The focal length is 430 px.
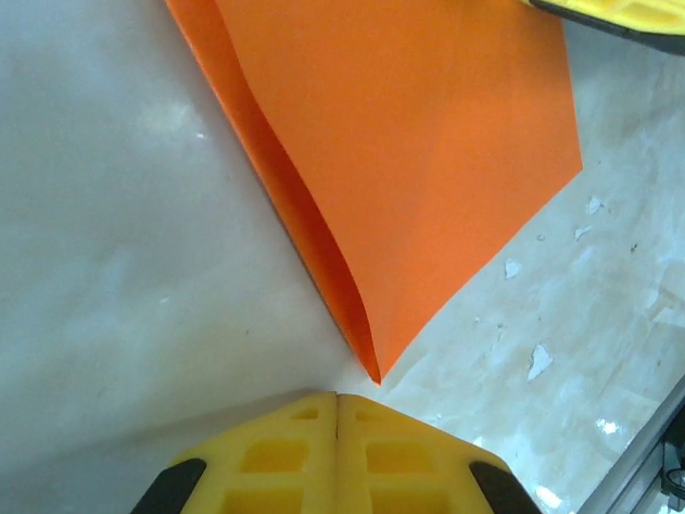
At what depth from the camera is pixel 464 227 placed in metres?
0.110

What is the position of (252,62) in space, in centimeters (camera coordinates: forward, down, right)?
(7.1, -3.2, -1.5)

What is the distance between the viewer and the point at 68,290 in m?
0.062

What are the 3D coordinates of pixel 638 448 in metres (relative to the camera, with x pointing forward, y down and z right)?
(0.229, 0.103, 0.159)

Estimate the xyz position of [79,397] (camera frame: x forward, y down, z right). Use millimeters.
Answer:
(66, 22, -41)

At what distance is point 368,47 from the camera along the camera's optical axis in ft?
0.272

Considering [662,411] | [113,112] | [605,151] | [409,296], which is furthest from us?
[662,411]

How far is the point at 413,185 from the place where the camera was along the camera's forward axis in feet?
0.318

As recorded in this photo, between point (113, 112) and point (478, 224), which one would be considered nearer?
point (113, 112)

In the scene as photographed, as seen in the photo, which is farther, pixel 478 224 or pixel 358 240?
pixel 478 224

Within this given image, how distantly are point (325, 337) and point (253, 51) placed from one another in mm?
56

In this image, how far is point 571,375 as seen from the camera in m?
0.164

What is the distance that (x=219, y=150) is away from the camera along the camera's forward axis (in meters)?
0.071

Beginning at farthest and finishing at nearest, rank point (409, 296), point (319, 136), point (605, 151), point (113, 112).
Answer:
point (605, 151) → point (409, 296) → point (319, 136) → point (113, 112)

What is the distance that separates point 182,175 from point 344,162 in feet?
0.104

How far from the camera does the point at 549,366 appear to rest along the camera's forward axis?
153 millimetres

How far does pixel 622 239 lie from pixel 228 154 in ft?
0.525

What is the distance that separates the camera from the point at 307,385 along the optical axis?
3.59 inches

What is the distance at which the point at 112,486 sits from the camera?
0.233 feet

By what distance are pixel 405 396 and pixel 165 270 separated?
7.0 cm

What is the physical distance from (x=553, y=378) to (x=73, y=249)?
157 mm

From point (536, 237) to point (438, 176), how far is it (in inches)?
1.95

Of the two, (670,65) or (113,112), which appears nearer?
(113,112)
